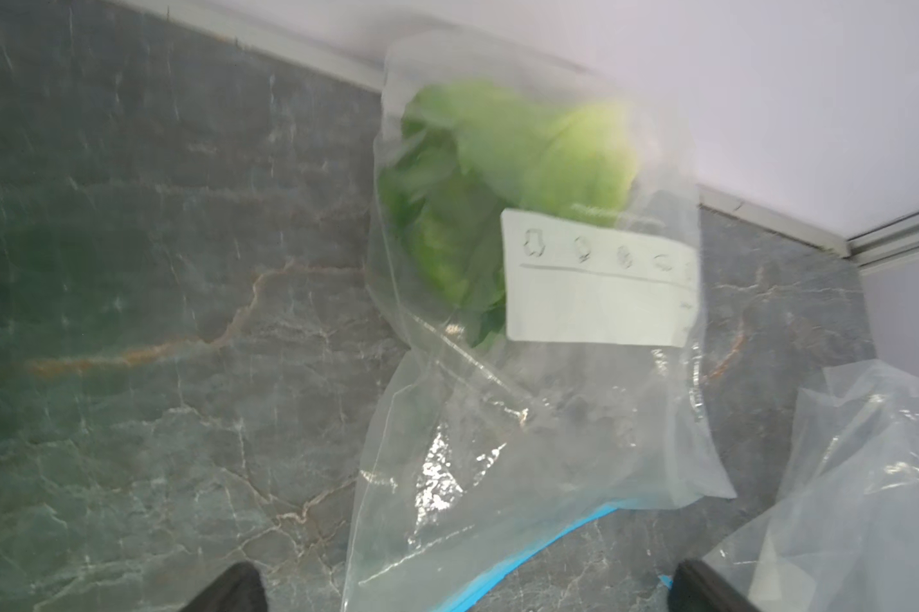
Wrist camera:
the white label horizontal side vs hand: right
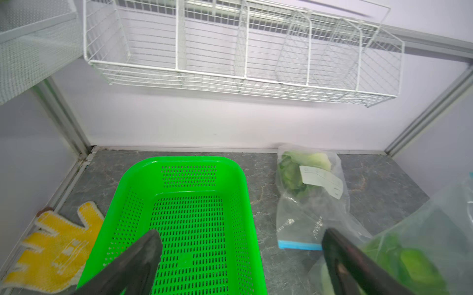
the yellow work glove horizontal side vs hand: left
